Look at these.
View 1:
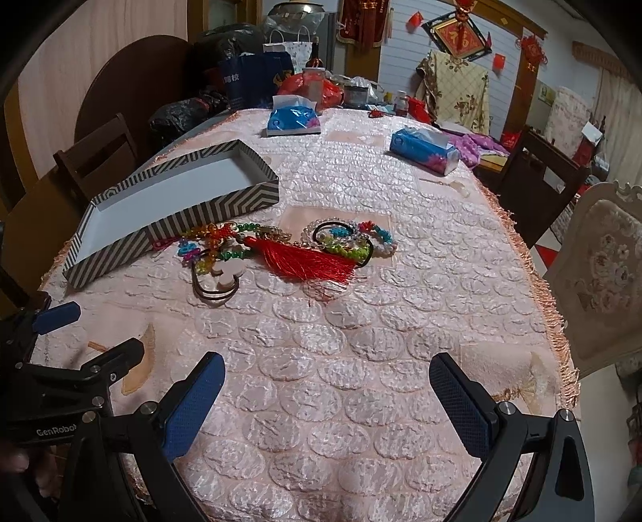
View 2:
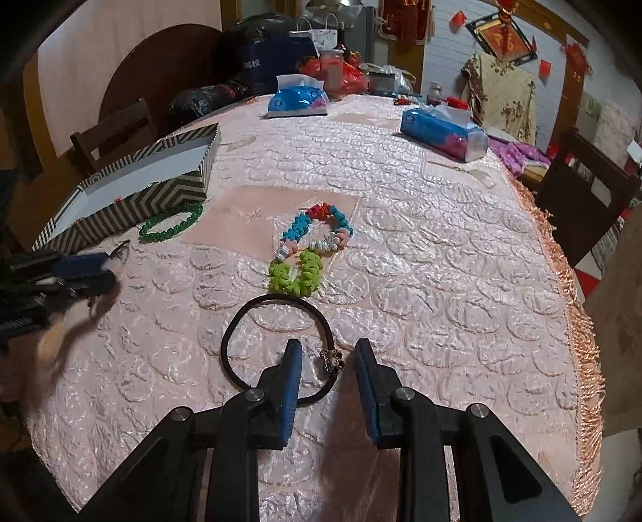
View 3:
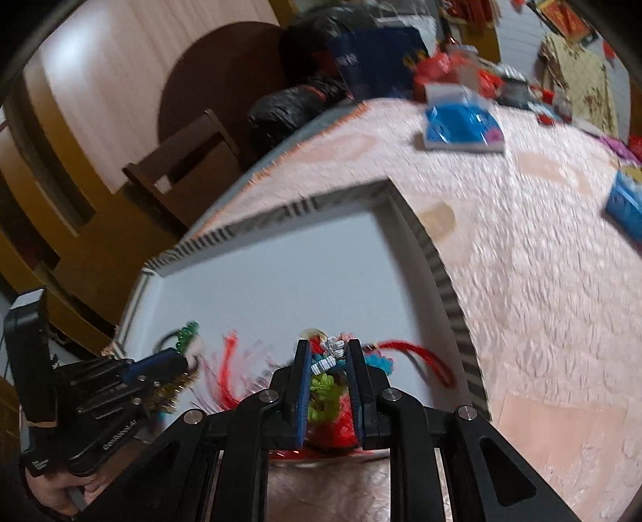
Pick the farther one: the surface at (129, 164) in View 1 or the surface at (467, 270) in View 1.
The surface at (129, 164) in View 1.

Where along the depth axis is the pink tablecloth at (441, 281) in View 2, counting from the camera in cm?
15.5 cm.

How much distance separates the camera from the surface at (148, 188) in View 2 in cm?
18.9 cm.

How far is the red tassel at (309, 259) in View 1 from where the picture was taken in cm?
24.5 cm.

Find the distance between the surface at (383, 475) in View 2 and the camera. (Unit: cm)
8.5 cm.

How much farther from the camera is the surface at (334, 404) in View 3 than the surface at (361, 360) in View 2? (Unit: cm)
3.2 cm.

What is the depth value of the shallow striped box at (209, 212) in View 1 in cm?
27.1 cm.

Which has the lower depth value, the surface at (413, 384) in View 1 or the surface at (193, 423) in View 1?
The surface at (193, 423) in View 1.

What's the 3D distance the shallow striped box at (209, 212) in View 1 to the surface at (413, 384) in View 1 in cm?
28.5 cm.

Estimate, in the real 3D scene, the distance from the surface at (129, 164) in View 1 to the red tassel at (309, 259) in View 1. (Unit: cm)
100.9 cm.

